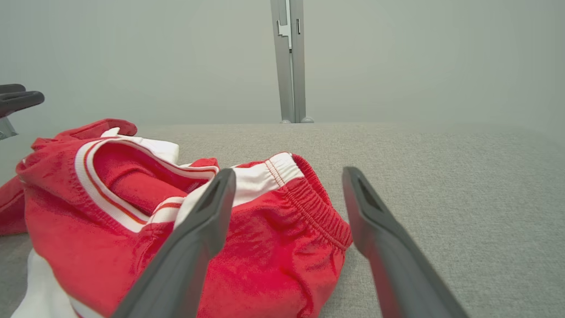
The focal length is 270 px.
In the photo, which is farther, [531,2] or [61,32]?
[61,32]

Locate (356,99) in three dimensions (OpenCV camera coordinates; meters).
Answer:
(0.186, -0.148, 0.676)

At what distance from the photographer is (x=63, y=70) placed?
700mm

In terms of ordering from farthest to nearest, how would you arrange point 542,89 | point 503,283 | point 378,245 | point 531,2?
point 542,89 > point 531,2 > point 503,283 > point 378,245

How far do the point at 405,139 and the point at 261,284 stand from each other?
0.916 ft

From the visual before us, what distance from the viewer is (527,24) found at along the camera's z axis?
53.5 cm

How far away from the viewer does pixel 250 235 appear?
0.155 m

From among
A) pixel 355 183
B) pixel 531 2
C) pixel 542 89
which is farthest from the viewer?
pixel 542 89

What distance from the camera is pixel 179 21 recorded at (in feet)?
2.013

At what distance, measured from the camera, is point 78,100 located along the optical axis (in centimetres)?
74.2

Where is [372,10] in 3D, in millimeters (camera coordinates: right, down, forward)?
(193, -319, 570)

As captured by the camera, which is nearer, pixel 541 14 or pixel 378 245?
pixel 378 245

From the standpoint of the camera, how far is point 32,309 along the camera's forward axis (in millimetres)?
177

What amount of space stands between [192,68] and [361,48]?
411 millimetres

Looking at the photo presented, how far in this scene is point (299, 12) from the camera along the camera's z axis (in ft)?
1.924

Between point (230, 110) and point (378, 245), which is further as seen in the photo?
point (230, 110)

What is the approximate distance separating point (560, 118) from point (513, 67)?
0.643ft

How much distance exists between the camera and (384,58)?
618mm

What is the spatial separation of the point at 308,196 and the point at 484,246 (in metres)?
0.154

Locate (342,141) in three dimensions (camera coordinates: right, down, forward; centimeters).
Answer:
(7.9, -2.3, 35.5)

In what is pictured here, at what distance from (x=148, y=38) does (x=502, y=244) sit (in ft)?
2.458

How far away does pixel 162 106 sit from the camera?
728 millimetres

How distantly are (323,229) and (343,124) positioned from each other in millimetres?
258
